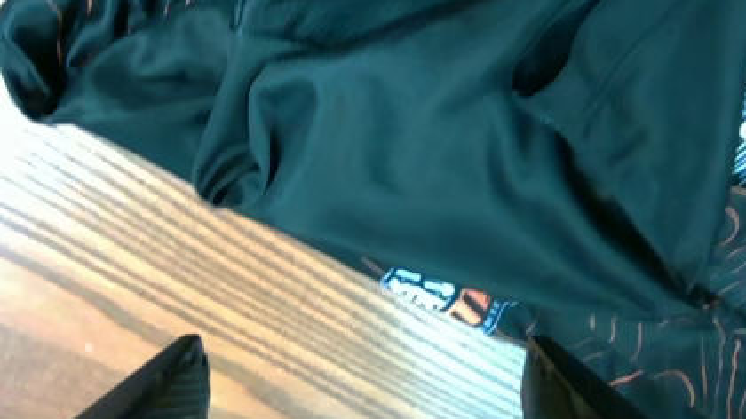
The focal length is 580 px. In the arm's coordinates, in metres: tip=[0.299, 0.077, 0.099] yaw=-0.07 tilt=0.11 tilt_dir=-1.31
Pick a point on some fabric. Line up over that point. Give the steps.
Fabric: at (505, 45)
Going straight down, the gripper lands at: (357, 90)
Offset right in the picture ≈ 0.047 m
Offset up in the picture ≈ 0.014 m
Picture right, in the arm's axes = (cos(yaw), sin(yaw)) = (cos(-0.07), sin(-0.07)) = (0.998, -0.070)
Picture up, in the arm's axes = (-sin(yaw), cos(yaw)) = (0.070, 0.998)
Move = offset right · picture right + offset up · picture up = 0.047 · (0.998, -0.070) + 0.014 · (0.070, 0.998) = (0.048, 0.011) m
New position = tip + move = (0.299, 0.077) + (0.048, 0.011) = (0.347, 0.088) m
Distance to move = √(0.048² + 0.011²) = 0.049 m
Already lined up (within 0.02 m)? 0.049 ≥ 0.02, so no
